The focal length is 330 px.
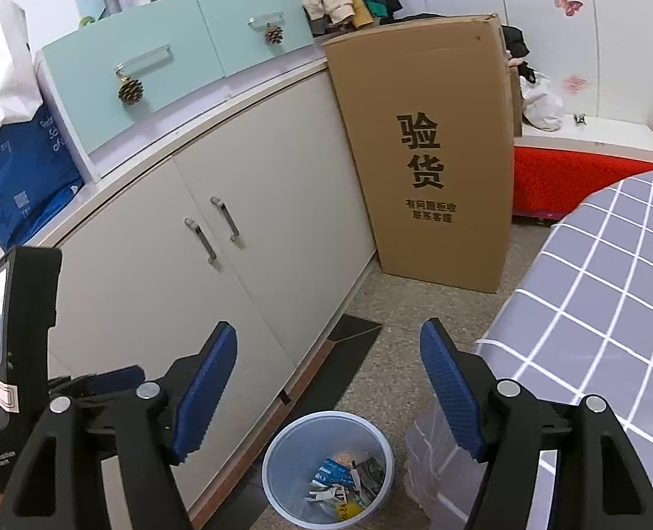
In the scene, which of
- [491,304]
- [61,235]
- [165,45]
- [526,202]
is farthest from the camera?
[526,202]

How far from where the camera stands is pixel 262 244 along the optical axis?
72.6 cm

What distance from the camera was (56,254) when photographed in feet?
0.388

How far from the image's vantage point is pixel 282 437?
0.586 metres

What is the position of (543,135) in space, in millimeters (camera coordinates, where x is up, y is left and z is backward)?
(438, -760, -891)

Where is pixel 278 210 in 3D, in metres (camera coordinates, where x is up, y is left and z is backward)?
(0.125, 0.112, -0.747)

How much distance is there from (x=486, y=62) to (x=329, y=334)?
0.906 m

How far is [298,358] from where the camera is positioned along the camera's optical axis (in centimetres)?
92.5

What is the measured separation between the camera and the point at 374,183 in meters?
0.950

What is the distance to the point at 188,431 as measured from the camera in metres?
0.069

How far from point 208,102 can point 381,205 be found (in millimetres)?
591

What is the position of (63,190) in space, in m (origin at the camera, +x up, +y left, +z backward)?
(0.133, 0.518, -0.475)

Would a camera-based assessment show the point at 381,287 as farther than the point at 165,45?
Yes

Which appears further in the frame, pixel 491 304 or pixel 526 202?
pixel 526 202

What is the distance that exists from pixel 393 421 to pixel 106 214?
80.7 cm

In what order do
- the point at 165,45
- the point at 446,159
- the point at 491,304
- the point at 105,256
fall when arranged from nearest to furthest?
1. the point at 105,256
2. the point at 165,45
3. the point at 446,159
4. the point at 491,304

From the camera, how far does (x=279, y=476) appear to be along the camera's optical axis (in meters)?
0.568

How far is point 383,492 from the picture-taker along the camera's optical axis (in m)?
0.448

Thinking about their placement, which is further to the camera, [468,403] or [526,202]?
[526,202]

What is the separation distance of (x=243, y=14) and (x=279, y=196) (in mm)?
481

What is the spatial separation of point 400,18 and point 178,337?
1.326 meters

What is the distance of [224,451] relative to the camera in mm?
725

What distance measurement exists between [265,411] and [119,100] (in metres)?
0.837
